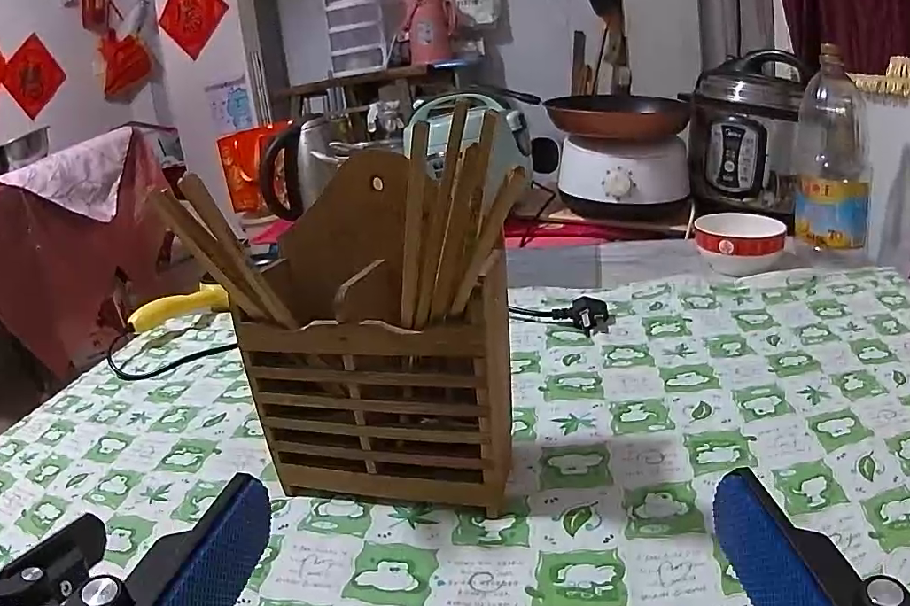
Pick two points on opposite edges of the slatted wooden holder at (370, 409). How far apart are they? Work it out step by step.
Actual size ≈ 19.5 cm
Edges: (367, 162), (376, 498)
Size in pixels = √((376 - 367)² + (498 - 162)²) = 336 px
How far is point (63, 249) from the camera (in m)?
1.28
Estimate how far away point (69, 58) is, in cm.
190.1
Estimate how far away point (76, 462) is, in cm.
34.3
